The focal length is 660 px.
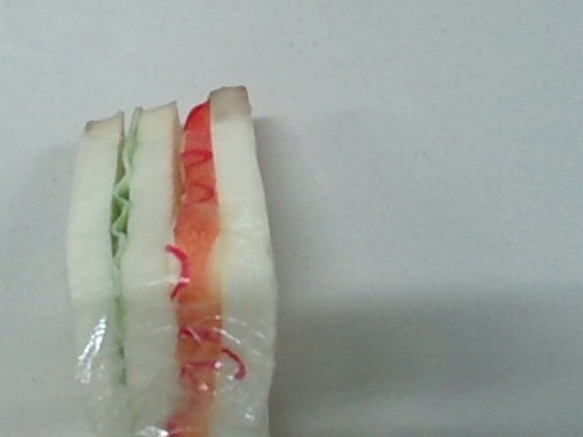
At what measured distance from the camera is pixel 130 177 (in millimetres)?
142

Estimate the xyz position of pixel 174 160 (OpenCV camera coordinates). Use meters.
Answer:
(-0.026, -0.013, 0.145)

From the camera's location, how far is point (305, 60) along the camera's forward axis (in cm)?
21.8

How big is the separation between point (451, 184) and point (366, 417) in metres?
0.082

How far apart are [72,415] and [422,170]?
0.463 ft

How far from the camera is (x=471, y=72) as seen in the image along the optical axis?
22.4 cm

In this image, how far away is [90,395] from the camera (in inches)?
4.83

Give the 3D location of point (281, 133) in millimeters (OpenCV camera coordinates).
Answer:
(-4, -27, 217)

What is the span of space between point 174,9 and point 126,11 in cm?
1.5

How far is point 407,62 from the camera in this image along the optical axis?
22.2 cm

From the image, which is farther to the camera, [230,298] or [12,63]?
[12,63]

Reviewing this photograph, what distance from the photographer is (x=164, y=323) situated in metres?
0.125

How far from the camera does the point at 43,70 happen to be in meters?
0.207

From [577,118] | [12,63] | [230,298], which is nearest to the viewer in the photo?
[230,298]

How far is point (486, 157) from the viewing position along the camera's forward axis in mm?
225

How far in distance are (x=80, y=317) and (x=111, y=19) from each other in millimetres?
118

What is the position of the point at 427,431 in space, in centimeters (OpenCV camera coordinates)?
(4.5, 7.2, 22.4)

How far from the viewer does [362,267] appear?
0.221 metres

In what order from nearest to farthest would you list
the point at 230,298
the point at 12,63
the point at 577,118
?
1. the point at 230,298
2. the point at 12,63
3. the point at 577,118

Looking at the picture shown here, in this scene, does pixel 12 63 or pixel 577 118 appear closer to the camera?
pixel 12 63

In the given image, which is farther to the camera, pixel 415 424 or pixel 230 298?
pixel 415 424

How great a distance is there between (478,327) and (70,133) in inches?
5.87

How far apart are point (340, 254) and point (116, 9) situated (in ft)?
0.353
